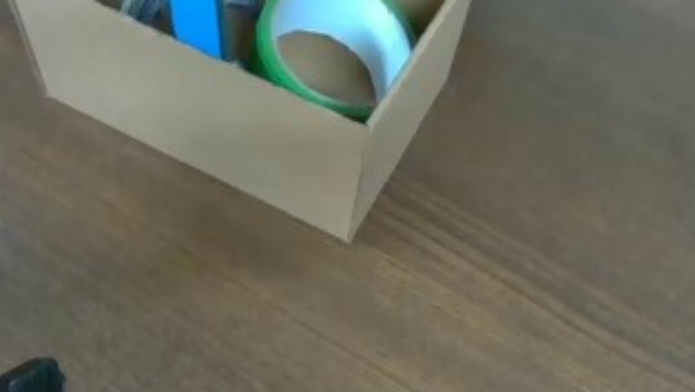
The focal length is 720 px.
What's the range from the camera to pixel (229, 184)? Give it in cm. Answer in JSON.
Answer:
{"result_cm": 39.9}
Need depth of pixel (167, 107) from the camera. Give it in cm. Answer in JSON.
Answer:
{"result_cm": 36.3}
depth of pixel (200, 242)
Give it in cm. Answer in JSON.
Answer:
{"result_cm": 38.0}
